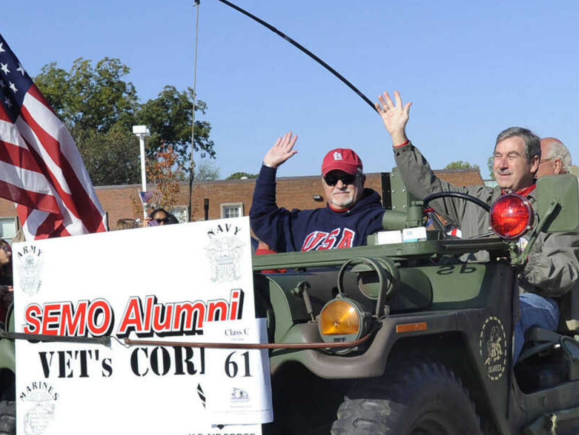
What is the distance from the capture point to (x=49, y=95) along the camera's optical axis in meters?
71.6

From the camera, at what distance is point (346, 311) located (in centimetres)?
357

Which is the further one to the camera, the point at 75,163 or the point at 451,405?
the point at 75,163

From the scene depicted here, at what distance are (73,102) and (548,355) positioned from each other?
7138cm

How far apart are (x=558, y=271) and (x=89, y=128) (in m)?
71.2

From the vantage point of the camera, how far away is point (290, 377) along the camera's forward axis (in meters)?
4.08

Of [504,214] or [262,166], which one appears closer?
[504,214]

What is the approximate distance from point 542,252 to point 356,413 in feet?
6.02

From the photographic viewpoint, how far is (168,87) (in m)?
78.6

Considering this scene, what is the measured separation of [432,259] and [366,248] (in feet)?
0.94

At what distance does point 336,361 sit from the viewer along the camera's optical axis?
11.6ft

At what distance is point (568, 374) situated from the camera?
504 cm

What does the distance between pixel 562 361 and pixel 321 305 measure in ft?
5.26

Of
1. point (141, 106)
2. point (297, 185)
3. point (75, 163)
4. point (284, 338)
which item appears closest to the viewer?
point (284, 338)

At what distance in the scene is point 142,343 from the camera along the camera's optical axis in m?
3.81

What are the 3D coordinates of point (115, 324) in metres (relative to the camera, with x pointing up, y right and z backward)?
(-0.38, -0.62, -3.89)

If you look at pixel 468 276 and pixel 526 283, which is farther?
pixel 526 283

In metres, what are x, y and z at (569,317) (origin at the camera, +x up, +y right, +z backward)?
(-0.50, 1.41, -5.39)

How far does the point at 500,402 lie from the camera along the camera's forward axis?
13.9 ft

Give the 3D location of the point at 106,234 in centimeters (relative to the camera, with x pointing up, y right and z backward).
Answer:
(-6, -65, -393)

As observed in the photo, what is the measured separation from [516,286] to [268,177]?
1883mm

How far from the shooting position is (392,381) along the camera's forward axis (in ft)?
12.2

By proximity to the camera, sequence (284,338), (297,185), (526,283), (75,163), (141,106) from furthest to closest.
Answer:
(141,106)
(297,185)
(75,163)
(526,283)
(284,338)
